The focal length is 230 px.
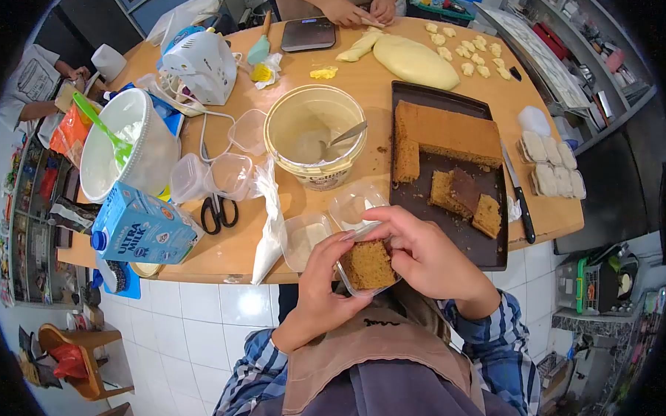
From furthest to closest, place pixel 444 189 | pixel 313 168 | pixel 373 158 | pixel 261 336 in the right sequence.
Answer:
pixel 373 158 > pixel 444 189 > pixel 261 336 > pixel 313 168

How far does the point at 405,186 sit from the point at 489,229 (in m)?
0.175

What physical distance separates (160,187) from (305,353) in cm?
38.6

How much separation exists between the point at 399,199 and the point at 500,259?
0.729 feet

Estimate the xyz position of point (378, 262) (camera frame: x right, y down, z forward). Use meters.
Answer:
(0.050, 0.059, 0.240)

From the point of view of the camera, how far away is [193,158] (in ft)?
1.114

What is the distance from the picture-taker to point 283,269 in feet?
1.171

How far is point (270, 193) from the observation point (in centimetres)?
33.3

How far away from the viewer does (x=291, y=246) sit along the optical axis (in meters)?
0.352

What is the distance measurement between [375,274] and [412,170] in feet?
0.589

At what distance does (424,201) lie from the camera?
0.364m

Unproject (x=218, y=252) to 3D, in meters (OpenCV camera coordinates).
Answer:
(-0.205, 0.078, 0.364)

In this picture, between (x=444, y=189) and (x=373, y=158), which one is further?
(x=373, y=158)

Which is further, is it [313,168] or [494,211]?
[494,211]

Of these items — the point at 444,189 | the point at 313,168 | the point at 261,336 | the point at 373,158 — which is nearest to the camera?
the point at 313,168

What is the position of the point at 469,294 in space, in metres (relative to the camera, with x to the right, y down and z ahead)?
(0.132, 0.083, 0.179)

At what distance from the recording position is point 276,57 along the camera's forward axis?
1.395 feet

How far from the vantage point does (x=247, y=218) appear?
375mm

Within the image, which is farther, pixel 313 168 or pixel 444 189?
pixel 444 189

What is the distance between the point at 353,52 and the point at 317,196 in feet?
1.158

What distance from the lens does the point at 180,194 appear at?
1.083ft

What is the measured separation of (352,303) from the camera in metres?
0.246

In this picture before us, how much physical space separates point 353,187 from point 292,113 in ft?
0.511
